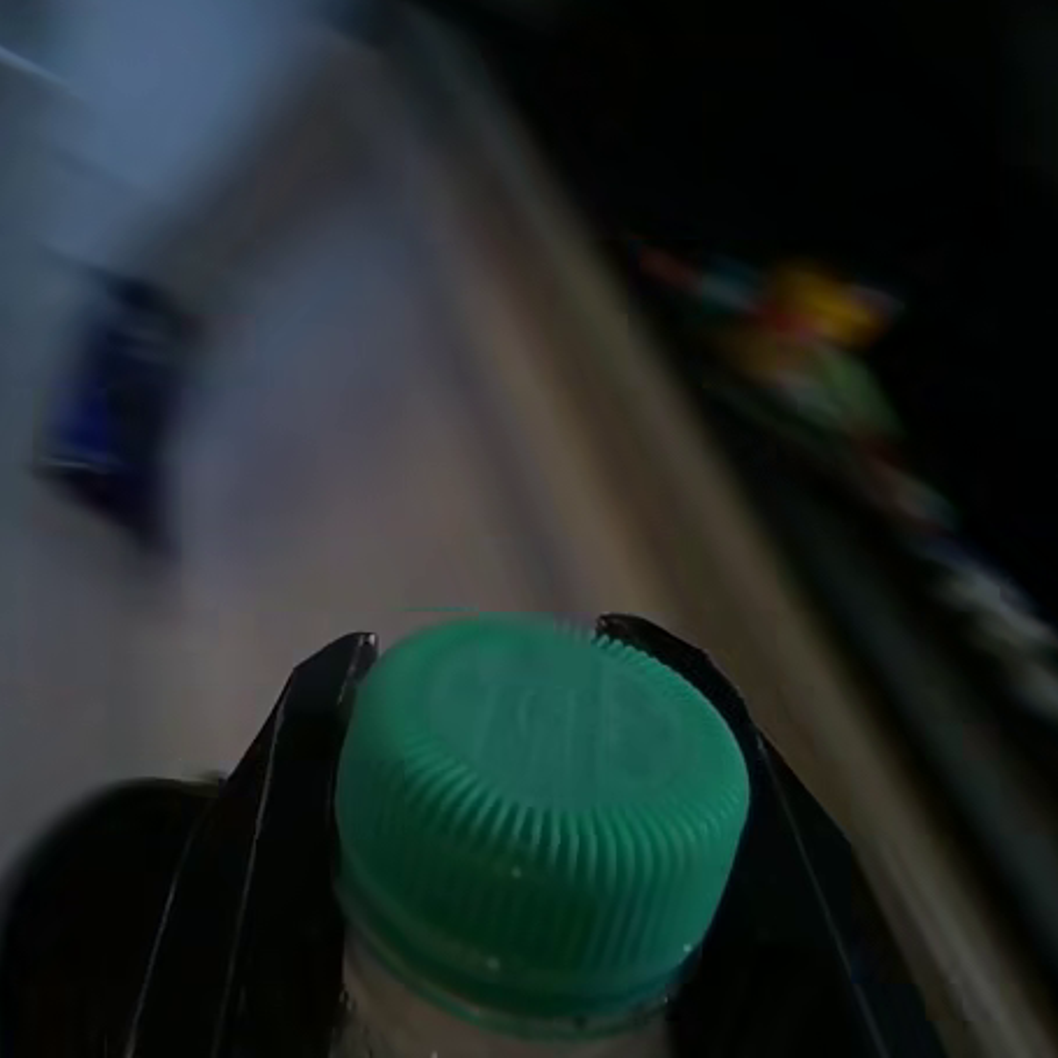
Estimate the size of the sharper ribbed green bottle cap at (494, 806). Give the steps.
Physical size: about 2.7 cm
Opposite edges: (340, 761), (726, 875)
Size in pixels = sqrt((726 - 340)^2 + (875 - 761)^2) = 402 px
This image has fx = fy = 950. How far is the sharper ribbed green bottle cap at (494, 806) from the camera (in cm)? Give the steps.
Distance from the camera = focal length * physical size / size in pixels = 950 * 2.7 / 402 = 6.4 cm
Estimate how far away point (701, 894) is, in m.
0.06
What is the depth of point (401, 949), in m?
0.06
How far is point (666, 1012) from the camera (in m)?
0.07
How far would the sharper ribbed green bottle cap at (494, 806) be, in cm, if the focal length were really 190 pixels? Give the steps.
Distance from the camera = focal length * physical size / size in pixels = 190 * 2.7 / 402 = 1.3 cm
